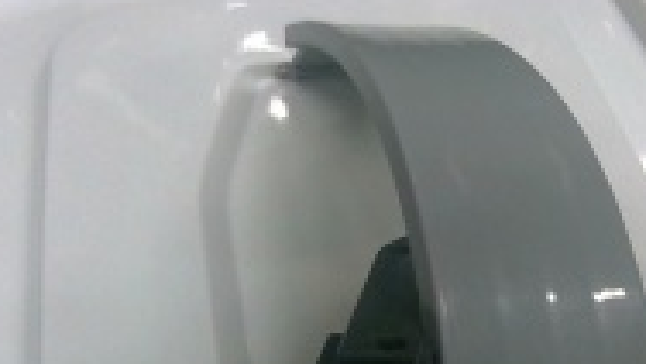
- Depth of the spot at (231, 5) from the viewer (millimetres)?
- About 175 mm.
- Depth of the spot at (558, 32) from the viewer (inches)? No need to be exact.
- The camera is 7 in from the spot at (558, 32).
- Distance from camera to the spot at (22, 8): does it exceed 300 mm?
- No.
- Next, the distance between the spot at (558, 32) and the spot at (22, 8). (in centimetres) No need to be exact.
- About 11 cm, straight-line.
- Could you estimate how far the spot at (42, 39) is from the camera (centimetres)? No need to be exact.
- The depth is 17 cm.
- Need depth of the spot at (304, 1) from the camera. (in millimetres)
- Estimated at 178 mm.
